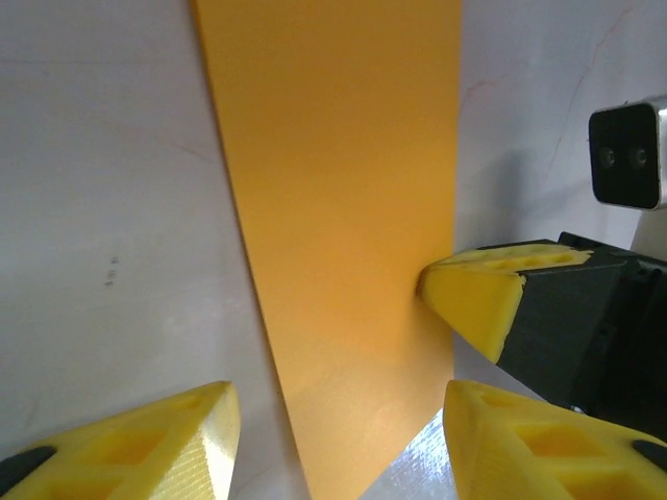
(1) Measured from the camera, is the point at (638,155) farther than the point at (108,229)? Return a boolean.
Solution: true
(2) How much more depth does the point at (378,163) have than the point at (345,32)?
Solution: 23 mm
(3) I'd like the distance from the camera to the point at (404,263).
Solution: 162 mm
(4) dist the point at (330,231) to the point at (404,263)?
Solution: 44 mm
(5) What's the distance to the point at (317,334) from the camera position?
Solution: 138 mm
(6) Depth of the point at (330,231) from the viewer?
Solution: 131 mm
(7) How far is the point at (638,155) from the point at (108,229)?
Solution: 190 mm
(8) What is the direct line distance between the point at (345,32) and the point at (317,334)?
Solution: 94 mm
